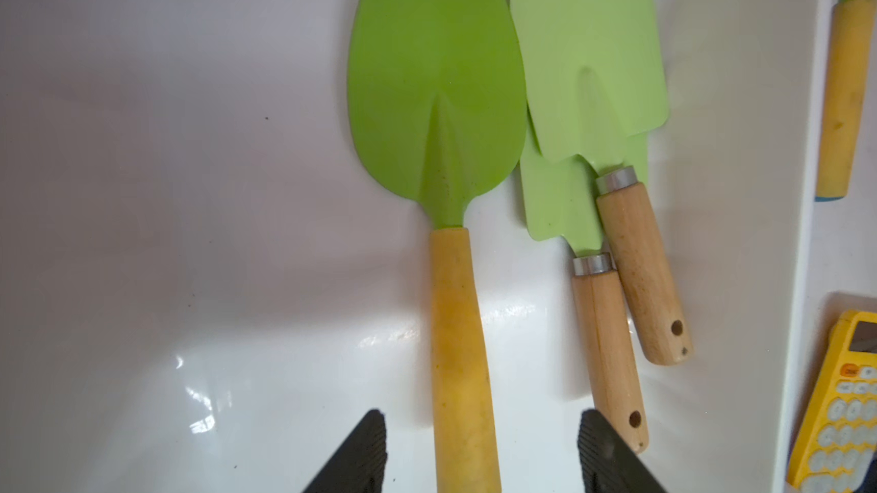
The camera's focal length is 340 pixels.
Q1. Is 0.22 m more than the distance from the fingertips to the shovel at 436,85?
Options: Yes | No
A1. Yes

Q2. Which way and how far, horizontally and vertically, to line the fingers up with the storage box at 150,175?
Options: 0.114 m left, 0.054 m down | 0.114 m right, 0.054 m up | 0.114 m right, 0.054 m down | 0.114 m left, 0.054 m up
A2. 0.114 m left, 0.054 m up

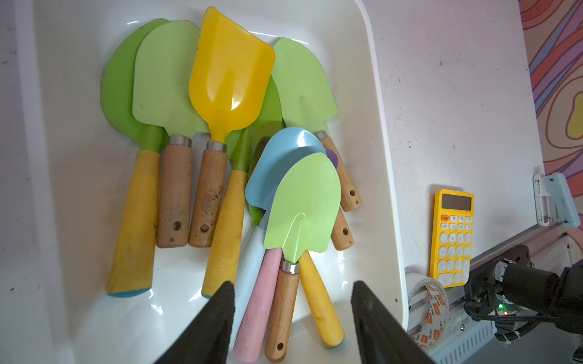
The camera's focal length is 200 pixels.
Q3. Is 0.2 m more than the distance from the fingertips to the blue blade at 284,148?
Options: No | Yes
A3. Yes

Q4. Which way and how far, horizontally and vertically, to line the fingers up with the yellow handle at 318,302?
Options: 0.027 m left, 0.110 m up | 0.027 m right, 0.110 m down | 0.027 m left, 0.110 m down | 0.027 m right, 0.110 m up
A4. 0.027 m right, 0.110 m down

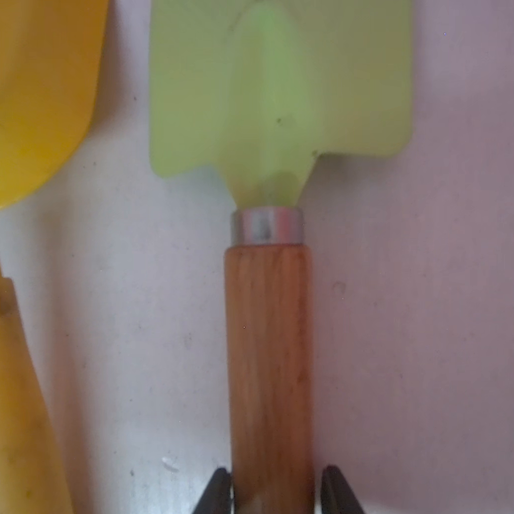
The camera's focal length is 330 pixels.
Q5. Is 0.022 m more than the distance from the fingertips to the wooden handle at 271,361?
Options: No | Yes
A5. No

